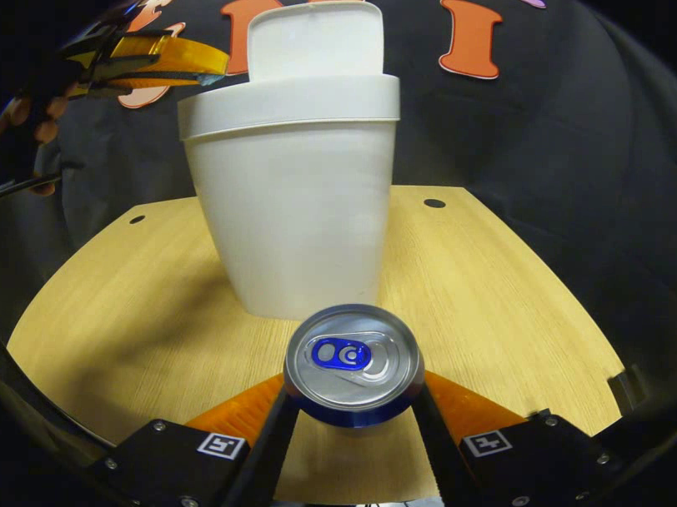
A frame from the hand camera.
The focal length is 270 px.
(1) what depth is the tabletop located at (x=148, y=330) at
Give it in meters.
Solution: 0.276 m.
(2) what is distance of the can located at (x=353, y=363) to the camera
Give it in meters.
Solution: 0.106 m.
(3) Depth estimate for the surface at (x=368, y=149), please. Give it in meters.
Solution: 0.185 m.
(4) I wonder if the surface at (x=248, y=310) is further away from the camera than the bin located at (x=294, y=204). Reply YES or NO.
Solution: YES.
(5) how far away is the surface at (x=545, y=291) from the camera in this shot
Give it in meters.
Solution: 0.313 m.
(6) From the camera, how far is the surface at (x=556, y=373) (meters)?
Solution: 0.197 m.
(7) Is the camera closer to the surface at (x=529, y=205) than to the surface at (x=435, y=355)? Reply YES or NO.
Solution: NO.
